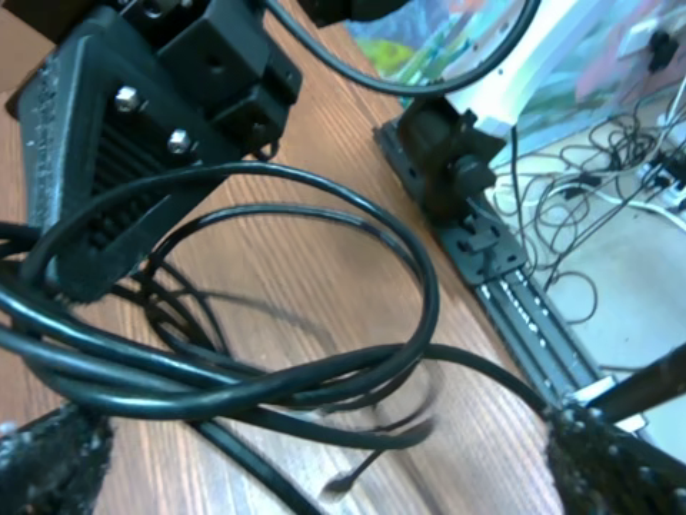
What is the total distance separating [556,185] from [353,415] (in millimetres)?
1332

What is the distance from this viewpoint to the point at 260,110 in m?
0.167

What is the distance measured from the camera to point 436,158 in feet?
1.323

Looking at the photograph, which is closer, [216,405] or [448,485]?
[216,405]

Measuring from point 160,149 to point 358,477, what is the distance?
0.363 meters

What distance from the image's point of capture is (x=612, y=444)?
2.98 inches

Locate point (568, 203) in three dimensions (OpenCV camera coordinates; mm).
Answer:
(720, -171, 1494)

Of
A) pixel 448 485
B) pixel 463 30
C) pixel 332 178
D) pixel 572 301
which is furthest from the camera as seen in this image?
pixel 572 301

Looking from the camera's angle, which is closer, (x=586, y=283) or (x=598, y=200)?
(x=586, y=283)

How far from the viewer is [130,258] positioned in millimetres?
146

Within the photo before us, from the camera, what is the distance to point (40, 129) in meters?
0.143

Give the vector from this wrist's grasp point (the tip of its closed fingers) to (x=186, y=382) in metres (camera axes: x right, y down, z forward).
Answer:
(-0.030, -0.008, 0.001)

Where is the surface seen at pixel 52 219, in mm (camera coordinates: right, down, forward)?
(-83, -11, 130)

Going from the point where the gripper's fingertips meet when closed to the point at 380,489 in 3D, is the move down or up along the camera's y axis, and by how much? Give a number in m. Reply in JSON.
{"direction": "down", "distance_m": 0.175}

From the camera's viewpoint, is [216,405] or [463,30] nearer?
[216,405]

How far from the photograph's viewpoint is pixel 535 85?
37.8 centimetres

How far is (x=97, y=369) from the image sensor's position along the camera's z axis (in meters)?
0.091

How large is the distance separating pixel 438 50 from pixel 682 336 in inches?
39.94

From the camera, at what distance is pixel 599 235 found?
4.730 ft

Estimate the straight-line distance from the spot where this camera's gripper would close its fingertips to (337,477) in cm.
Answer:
37.0

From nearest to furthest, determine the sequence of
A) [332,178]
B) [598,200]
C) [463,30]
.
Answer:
[332,178] < [463,30] < [598,200]

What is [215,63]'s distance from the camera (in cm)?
15.7

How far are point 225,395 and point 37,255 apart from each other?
69 mm

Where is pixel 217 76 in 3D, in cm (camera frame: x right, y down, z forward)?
(-4.3, -6.3, 16.0)

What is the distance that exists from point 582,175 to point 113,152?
162.7 centimetres

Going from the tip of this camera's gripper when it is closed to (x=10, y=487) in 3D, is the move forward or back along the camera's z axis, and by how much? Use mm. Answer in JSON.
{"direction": "back", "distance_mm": 29}

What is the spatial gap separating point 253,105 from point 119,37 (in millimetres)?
46
